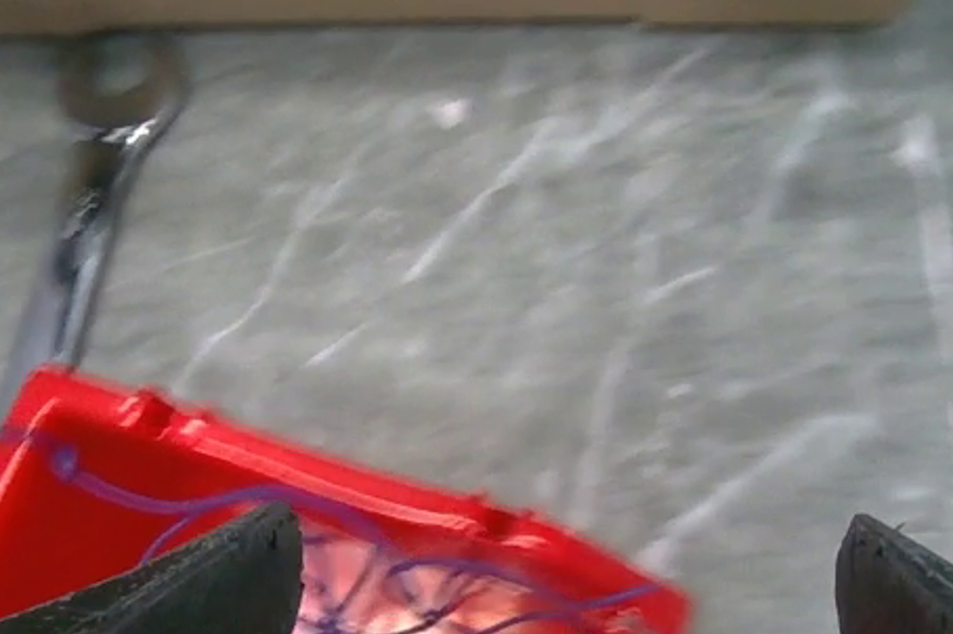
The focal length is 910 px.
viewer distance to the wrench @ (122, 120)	12.9 in
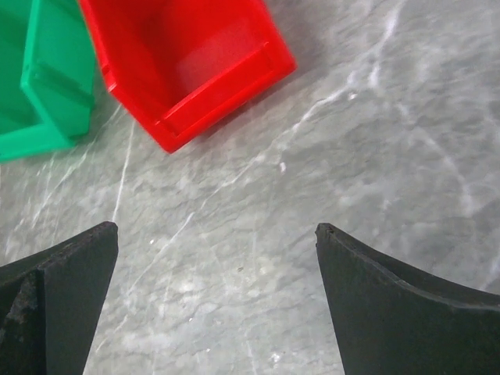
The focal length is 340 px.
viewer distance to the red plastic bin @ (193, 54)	12.4 in
